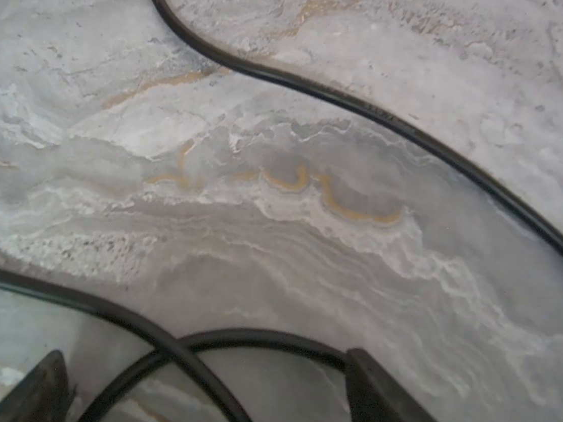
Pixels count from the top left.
In camera coordinates, the spot at x=405, y=241 has a depth of 13.0 cm.
The z-distance from the camera to the spot at x=126, y=183 is 10.9 cm.
The spot at x=234, y=39 has a depth from the camera of 13.1 cm.
The spot at x=160, y=322 sits 10.5 cm from the camera.
From the viewpoint of this photo, the spot at x=332, y=6 is 14.4 cm away.
Relative to the camera, the spot at x=214, y=408 sits at a depth of 10.4 cm.
By my estimate, the spot at x=466, y=399 is 12.3 cm from the camera.
The direct distance between the spot at x=126, y=183 and the spot at x=234, y=39 works out to 6.9 cm.
